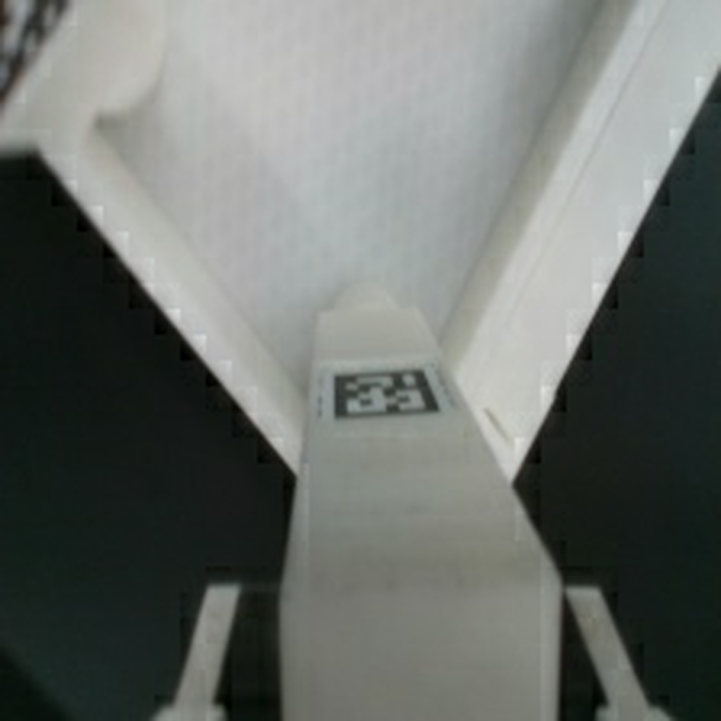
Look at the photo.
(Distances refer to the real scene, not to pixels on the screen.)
Measured point to point, the point at (539,62) and the point at (243,349) are 11.3 cm apart.
The point at (349,162) sits 17.2 cm from the camera.
The depth of the point at (114,400) is 17.8 cm.
Looking at the point at (342,271) and the point at (645,204), the camera sits closer to the point at (645,204).
The distance from the point at (645,204) to the point at (297,75) is 11.0 cm.
Measured point to point, the point at (349,162) and the point at (114,400) are 9.4 cm apart.
